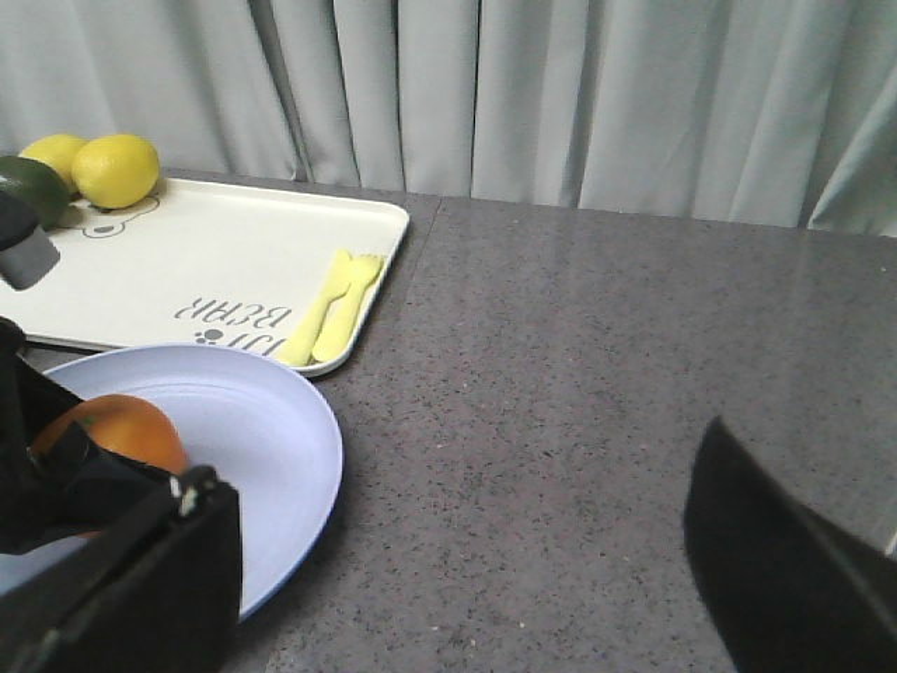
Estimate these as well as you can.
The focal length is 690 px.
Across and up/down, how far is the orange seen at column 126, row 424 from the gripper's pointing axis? left: 16.6cm; down: 10.3cm
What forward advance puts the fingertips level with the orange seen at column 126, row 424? 21.3cm
